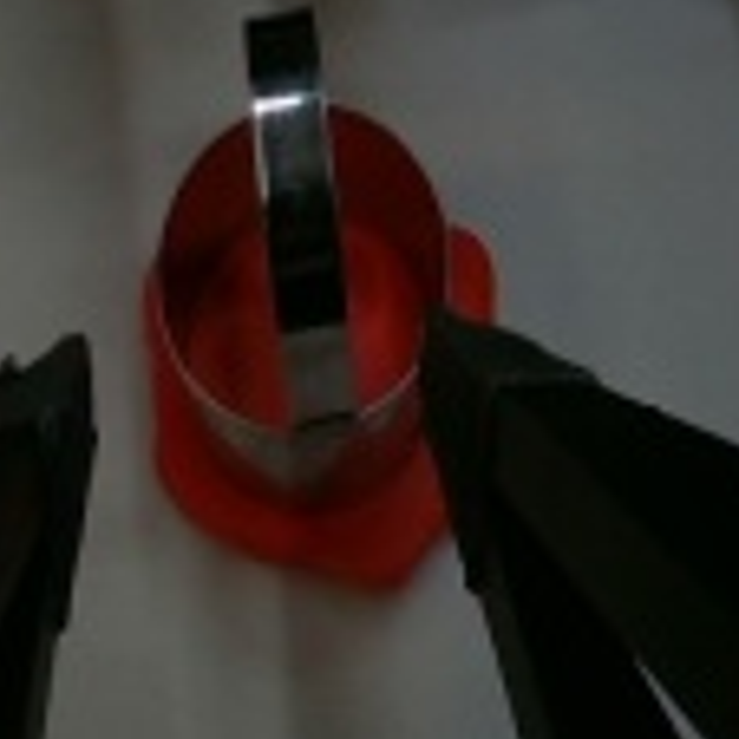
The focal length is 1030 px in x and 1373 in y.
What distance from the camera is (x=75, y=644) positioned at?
8.61 inches

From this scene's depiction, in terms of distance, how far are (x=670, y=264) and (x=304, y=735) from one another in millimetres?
111

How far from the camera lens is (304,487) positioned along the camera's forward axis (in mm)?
206

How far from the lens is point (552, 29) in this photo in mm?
262

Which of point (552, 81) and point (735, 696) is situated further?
point (552, 81)

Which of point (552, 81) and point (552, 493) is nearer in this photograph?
point (552, 493)

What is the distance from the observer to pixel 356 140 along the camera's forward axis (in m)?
0.222

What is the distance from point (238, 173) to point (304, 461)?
0.188ft

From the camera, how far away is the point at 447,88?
258mm

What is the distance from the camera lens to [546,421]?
0.110 metres

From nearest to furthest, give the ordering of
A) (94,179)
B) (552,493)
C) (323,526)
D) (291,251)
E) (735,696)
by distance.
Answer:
(735,696) → (552,493) → (291,251) → (323,526) → (94,179)

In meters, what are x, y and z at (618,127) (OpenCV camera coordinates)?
(0.058, -0.043, 0.252)

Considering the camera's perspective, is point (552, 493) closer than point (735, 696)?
No

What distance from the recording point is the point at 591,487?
0.099 m

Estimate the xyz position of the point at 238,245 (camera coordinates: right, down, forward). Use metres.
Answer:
(-0.030, -0.022, 0.235)

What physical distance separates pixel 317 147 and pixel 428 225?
55mm

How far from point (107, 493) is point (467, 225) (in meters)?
0.096

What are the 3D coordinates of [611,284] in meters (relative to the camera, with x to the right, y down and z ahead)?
(0.053, -0.015, 0.239)

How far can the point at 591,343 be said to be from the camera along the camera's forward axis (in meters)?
0.235

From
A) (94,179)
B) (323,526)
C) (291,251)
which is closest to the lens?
(291,251)

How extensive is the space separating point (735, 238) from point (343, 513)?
10.0 cm

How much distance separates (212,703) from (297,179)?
0.296 ft

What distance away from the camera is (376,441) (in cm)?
19.9
